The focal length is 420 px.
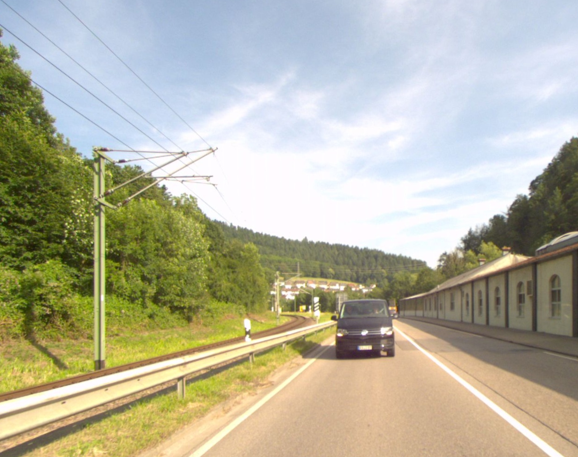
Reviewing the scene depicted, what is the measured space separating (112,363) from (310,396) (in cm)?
1457

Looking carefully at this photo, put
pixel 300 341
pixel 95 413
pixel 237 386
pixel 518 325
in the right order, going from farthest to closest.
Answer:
pixel 518 325
pixel 300 341
pixel 237 386
pixel 95 413

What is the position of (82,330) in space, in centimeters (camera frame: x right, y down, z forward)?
(-1059, 561, 2435)

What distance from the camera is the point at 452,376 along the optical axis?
9246 mm

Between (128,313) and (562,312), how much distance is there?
25.8m

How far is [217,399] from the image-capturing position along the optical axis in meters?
7.32

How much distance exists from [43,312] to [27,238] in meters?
11.2

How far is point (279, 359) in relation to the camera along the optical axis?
12.8m

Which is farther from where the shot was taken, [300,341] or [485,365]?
[300,341]

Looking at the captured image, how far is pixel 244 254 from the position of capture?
3232 inches

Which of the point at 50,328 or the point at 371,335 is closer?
the point at 371,335

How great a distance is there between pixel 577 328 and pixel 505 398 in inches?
505

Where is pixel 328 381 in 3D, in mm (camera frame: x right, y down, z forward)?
(964, 3580, 9482)

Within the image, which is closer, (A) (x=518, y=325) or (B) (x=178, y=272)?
(A) (x=518, y=325)

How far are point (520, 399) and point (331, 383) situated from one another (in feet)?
13.8

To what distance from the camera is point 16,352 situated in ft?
61.8

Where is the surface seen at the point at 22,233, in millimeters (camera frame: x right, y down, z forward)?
(-16758, 779, 31958)

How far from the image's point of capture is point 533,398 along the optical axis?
642 cm

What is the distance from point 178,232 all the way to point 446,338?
25289 mm

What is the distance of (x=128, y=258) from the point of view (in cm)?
3325

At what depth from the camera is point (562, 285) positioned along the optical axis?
18.0m

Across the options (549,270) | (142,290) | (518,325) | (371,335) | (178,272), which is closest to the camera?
(371,335)

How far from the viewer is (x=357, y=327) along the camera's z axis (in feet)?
40.9
